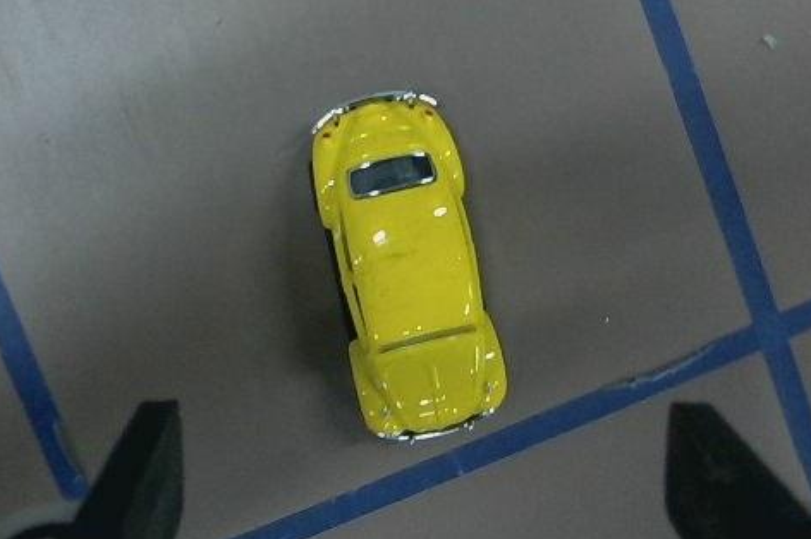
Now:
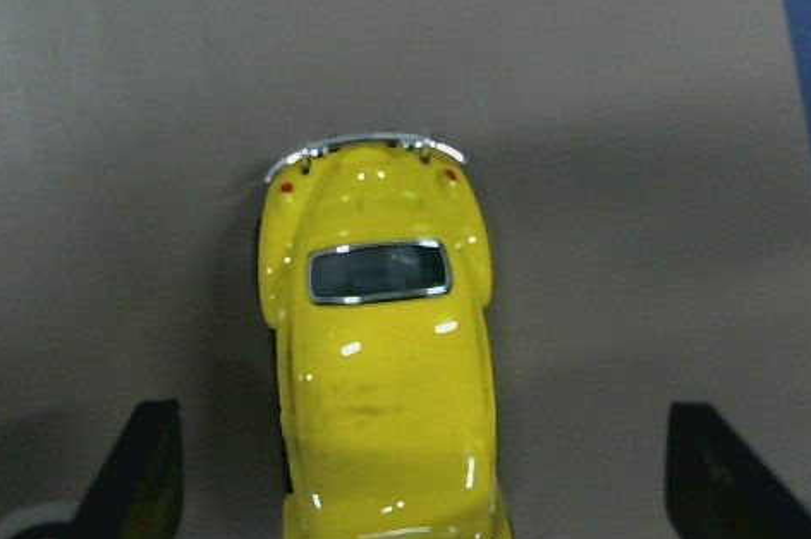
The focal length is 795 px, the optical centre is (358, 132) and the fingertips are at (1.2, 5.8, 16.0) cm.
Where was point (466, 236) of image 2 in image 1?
[444, 150]
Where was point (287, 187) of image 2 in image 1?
[327, 135]
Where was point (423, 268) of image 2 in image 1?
[418, 170]
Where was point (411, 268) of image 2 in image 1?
[410, 170]
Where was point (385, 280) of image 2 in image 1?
[395, 179]
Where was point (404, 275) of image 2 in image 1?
[407, 174]
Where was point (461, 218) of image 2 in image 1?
[439, 140]
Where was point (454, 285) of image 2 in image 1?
[438, 177]
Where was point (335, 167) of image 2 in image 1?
[355, 118]
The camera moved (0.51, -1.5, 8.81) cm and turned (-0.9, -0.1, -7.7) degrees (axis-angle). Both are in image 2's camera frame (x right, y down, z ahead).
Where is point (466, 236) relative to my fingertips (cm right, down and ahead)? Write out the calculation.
Match in image 1: (444, 150)
Lens distortion: small
Corrected for the turn = (444, 150) rotated by (0.9, 0.1, 7.7) degrees = (443, 149)
Disparity in y = 149 - 236 = -87 px
Pixels from centre = 149 - 132 = 17 px
Depth = (focal length * move down - pixels from centre * move ahead) / disparity = (795 * (-1.5) - 17 * 8.81) / (-87) = (-1192.5 - 149.77) / (-87) = -1342.27 / (-87) = 15.4 cm
Right of the camera = (x - centre x) * depth / focal length = (466 - 358) * 15.4 / 795 = 2.1 cm
Down from the camera = (y - centre y) * depth / focal length = (236 - 132) * 15.4 / 795 = 2.0 cm
Offset = (right, down, depth) - fingertips = (2.1, 2.0, 15.4) - (1.2, 5.8, 16.0) = (0.9, -3.8, -0.6) cm
Is that point where the fingertips would close? no
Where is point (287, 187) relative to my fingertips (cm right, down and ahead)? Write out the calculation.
Match in image 1: (327, 135)
Lens distortion: small
Corrected for the turn = (327, 135) rotated by (0.9, 0.1, 7.7) degrees = (329, 118)
Disparity in y = 118 - 187 = -69 px
Pixels from centre = 118 - 132 = -14 px
Depth = (focal length * move down - pixels from centre * move ahead) / disparity = (795 * (-1.5) - (-14) * 8.81) / (-69) = (-1192.5 - (-123.34)) / (-69) = -1069.16 / (-69) = 15.5 cm
Right of the camera = (x - centre x) * depth / focal length = (287 - 358) * 15.5 / 795 = -1.4 cm
Down from the camera = (y - centre y) * depth / focal length = (187 - 132) * 15.5 / 795 = 1.1 cm
Offset = (right, down, depth) - fingertips = (-1.4, 1.1, 15.5) - (1.2, 5.8, 16.0) = (-2.6, -4.7, -0.5) cm
Is that point where the fingertips would close? no
